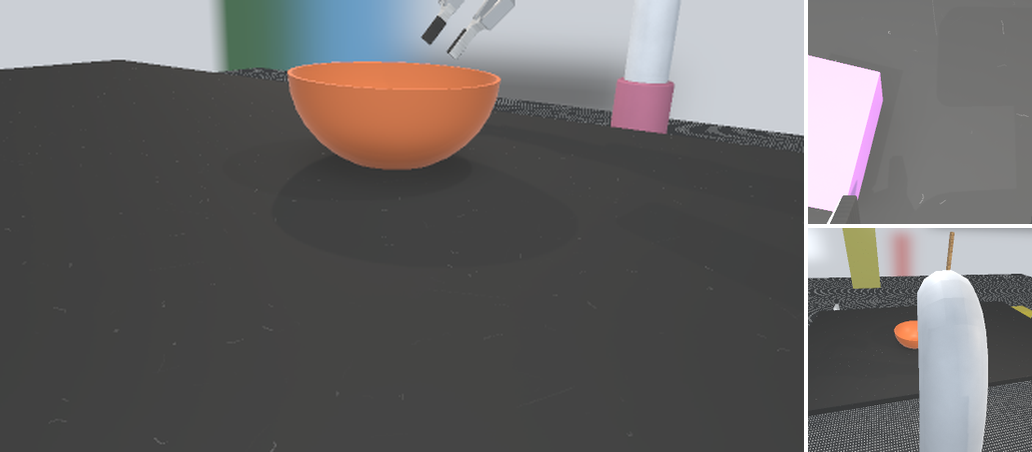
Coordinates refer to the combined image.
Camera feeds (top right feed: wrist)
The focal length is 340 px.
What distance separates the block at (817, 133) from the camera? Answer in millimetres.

roughly 165 mm

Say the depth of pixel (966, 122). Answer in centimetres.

roughly 22.5 cm

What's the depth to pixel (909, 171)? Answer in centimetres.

roughly 21.5 cm

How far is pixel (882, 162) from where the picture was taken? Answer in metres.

roughly 0.215 m

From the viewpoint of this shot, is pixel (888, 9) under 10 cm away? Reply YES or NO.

NO

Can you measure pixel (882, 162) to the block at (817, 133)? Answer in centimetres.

roughly 6.0 cm

